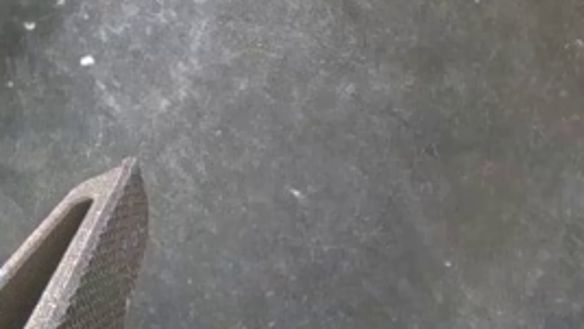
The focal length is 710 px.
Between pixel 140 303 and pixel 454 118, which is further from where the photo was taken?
pixel 140 303

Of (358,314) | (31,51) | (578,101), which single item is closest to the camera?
(578,101)

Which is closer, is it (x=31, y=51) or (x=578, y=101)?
(x=578, y=101)

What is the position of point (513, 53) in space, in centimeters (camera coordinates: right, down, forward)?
(7.5, -3.7, 23.7)

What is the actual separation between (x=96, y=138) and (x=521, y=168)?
0.554 ft

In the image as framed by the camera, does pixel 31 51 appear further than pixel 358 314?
Yes

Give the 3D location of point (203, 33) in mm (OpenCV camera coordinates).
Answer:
(-33, -50, 283)

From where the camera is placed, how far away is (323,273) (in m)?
0.254

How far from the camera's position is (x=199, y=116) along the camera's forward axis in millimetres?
280

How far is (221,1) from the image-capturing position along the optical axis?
28.2cm

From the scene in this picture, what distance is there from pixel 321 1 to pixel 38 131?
0.133 metres

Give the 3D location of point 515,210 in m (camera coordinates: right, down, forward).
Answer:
(0.075, 0.015, 0.231)

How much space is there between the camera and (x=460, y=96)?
0.793ft

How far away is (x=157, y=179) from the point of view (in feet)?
0.931

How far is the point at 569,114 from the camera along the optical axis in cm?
22.8

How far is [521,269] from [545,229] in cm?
1.5

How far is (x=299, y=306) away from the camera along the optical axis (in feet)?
0.840

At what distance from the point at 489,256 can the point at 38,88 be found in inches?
7.83

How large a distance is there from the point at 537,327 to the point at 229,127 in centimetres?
13.4

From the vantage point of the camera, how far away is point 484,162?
0.775ft

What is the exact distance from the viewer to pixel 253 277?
10.40 inches

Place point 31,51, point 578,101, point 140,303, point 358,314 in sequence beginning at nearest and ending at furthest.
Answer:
point 578,101 → point 358,314 → point 140,303 → point 31,51

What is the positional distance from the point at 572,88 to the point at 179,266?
0.516 feet
